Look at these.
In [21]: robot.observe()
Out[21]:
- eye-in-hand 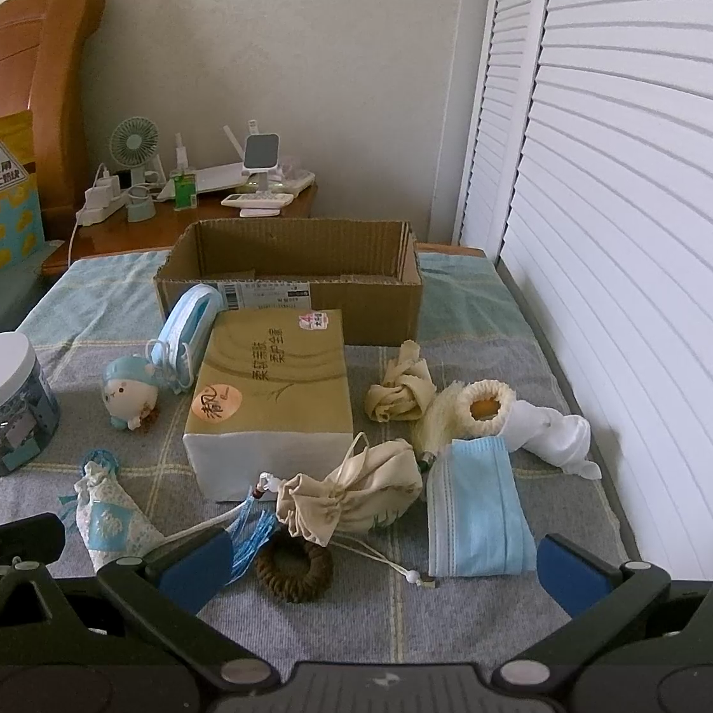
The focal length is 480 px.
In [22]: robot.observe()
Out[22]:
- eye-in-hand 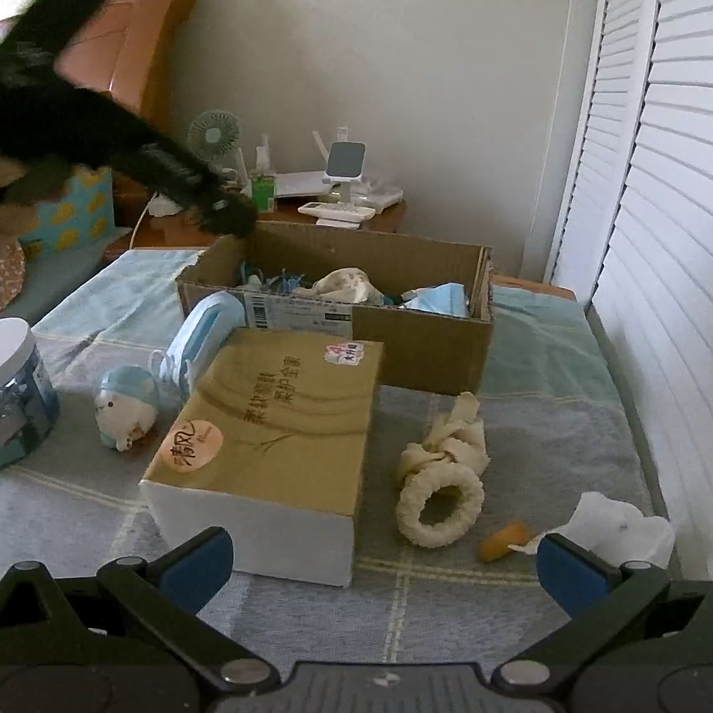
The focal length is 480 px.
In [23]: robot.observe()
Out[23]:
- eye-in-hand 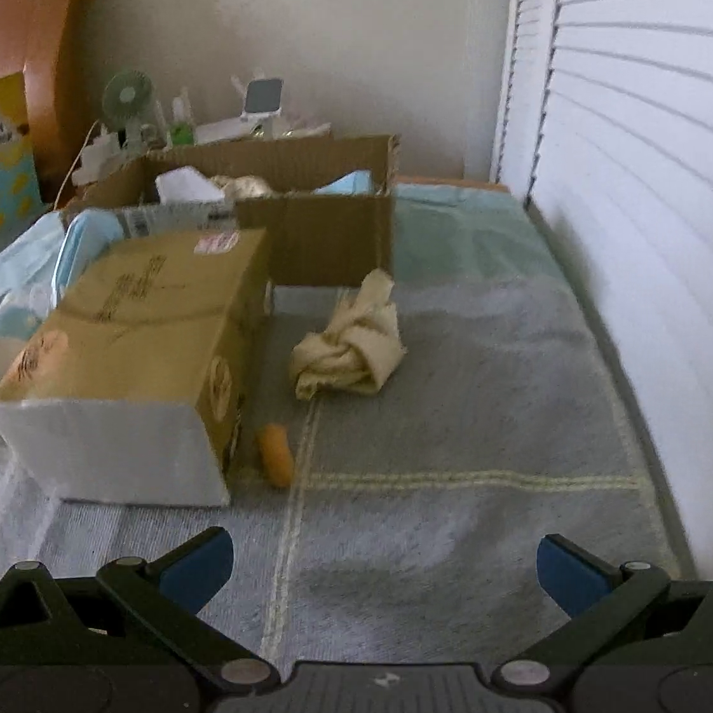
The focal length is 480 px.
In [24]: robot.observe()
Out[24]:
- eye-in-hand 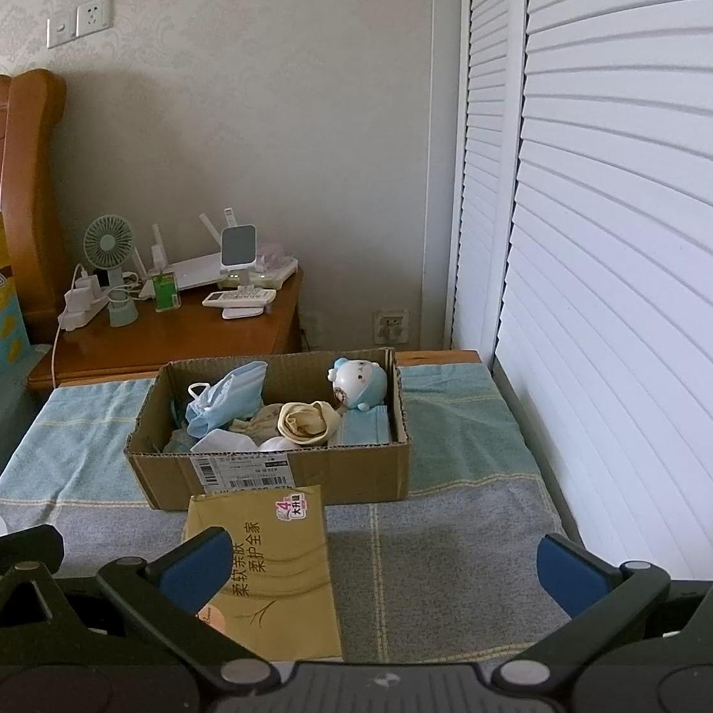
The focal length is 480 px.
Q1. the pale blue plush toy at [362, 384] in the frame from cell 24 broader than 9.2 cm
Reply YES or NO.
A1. NO

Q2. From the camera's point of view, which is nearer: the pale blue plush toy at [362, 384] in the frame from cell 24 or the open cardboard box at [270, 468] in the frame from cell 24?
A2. The open cardboard box is nearer the lens.

